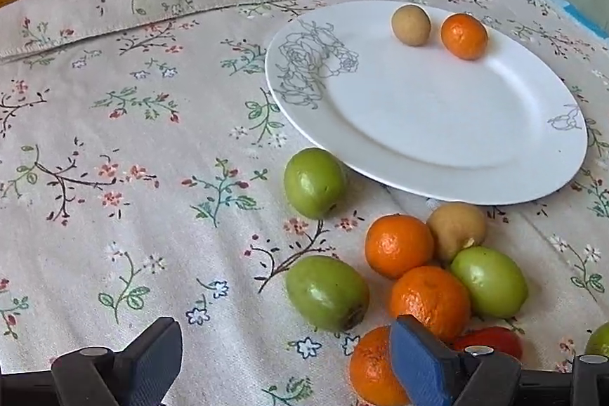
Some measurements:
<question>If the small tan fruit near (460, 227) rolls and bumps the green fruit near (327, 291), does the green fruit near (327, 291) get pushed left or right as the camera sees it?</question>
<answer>left</answer>
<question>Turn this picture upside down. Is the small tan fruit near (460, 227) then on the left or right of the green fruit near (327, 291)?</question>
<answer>left</answer>
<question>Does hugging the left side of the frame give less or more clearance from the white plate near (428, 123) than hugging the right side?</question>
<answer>more</answer>
